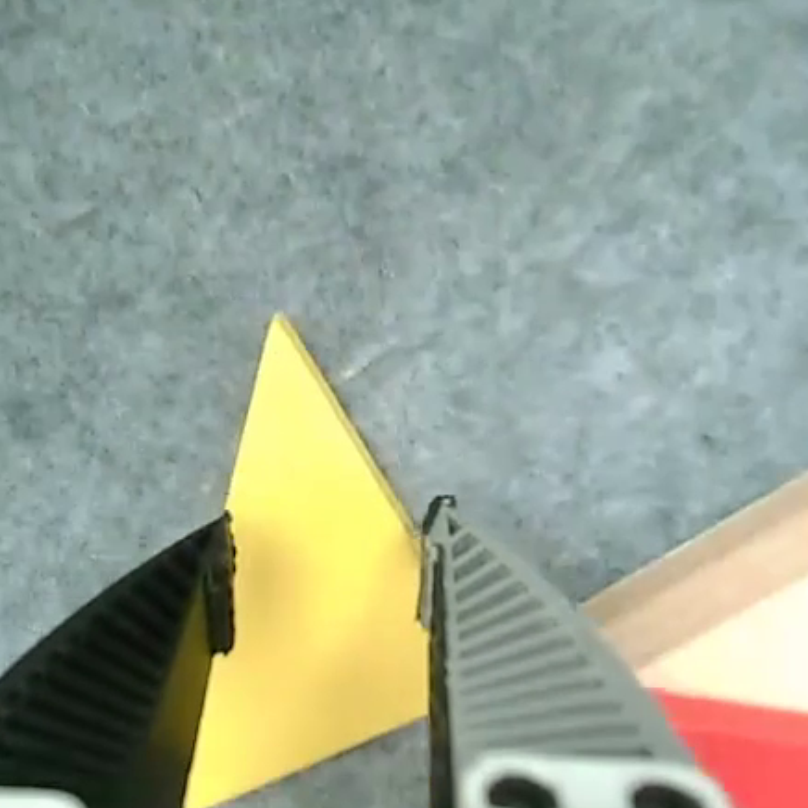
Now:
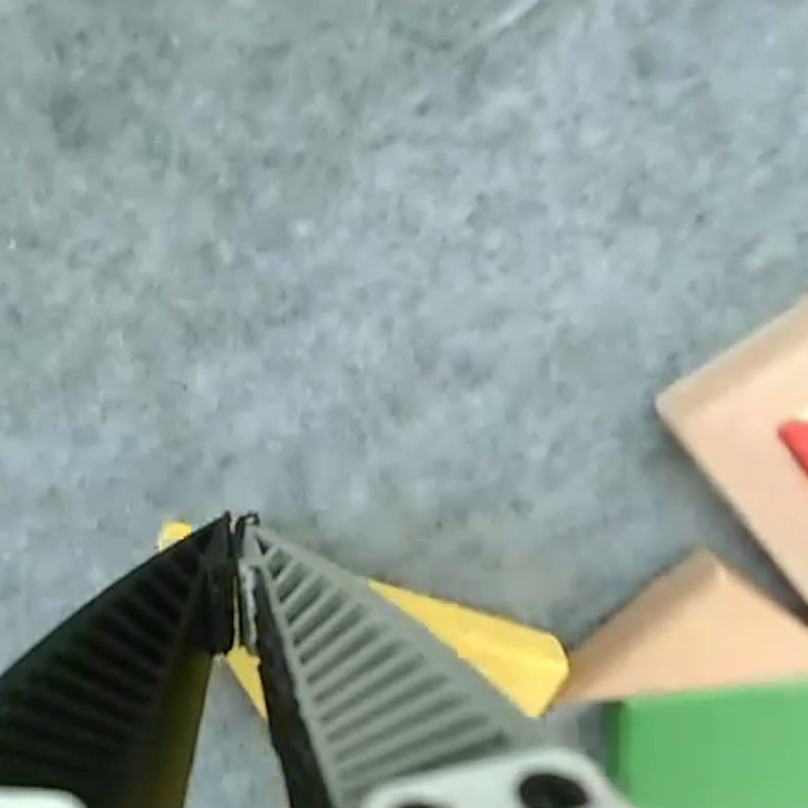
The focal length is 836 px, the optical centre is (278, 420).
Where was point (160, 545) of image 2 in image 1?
hidden
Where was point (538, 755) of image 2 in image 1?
on the gripper
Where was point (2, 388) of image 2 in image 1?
out of view
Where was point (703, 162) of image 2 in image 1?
[515, 486]
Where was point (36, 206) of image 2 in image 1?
out of view
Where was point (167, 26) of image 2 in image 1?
[97, 365]
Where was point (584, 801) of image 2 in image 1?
on the gripper
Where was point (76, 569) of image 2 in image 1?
hidden
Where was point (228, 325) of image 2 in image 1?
hidden
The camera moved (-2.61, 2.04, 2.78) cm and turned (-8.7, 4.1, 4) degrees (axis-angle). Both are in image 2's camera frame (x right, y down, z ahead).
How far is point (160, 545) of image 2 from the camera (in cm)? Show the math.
Same point in image 1: hidden, so can't triangulate
Estimated depth ≈ 13.1 cm
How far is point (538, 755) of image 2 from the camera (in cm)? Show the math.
Same point in image 1: it moves with the camera, so can't triangulate
Estimated depth ≈ 7.7 cm
